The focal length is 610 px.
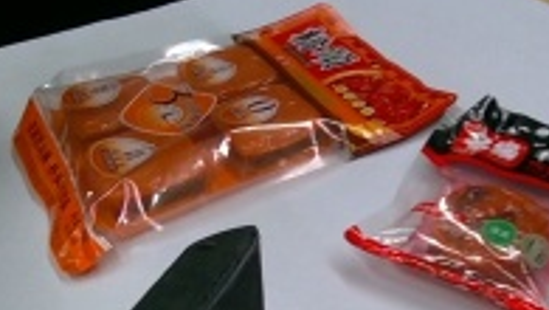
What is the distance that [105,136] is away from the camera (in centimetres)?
39.6

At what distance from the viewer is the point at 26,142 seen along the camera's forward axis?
424 mm

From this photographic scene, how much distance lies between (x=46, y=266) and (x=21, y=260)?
0.017 m

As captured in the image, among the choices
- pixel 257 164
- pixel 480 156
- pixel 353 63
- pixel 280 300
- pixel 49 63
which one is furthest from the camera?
pixel 49 63

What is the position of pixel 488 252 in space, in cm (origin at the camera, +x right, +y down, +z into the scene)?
(10.1, 4.6, 27.6)

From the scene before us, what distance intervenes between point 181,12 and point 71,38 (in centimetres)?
9.3

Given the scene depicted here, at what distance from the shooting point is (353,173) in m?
0.371

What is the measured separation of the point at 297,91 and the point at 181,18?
19.4 cm

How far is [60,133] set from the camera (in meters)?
0.408

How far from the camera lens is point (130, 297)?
1.049 ft

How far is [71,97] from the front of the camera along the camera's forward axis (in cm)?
42.9

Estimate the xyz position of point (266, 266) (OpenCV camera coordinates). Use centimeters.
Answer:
(-0.4, 5.8, 32.1)

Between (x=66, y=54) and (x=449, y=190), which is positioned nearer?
(x=449, y=190)

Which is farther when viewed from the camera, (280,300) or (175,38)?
(175,38)

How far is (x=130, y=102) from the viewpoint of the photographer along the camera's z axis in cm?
42.3

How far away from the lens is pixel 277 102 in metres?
0.410

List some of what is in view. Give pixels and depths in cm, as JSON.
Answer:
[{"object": "orange packet", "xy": [184, 125], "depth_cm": 40.2}, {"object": "small packet", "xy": [494, 215], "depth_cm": 29.3}]

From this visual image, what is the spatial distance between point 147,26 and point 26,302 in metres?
0.304
